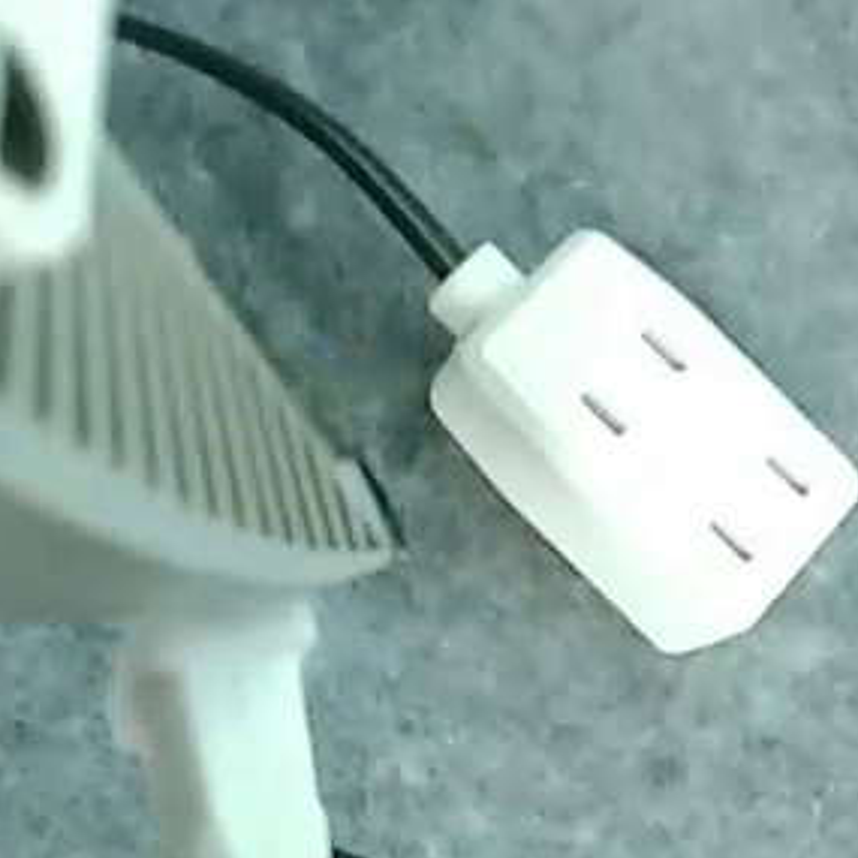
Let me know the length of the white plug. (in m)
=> Approximately 0.056 metres.
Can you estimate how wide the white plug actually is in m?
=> Just about 0.033 metres.
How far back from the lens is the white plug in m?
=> 0.164 metres from the camera.
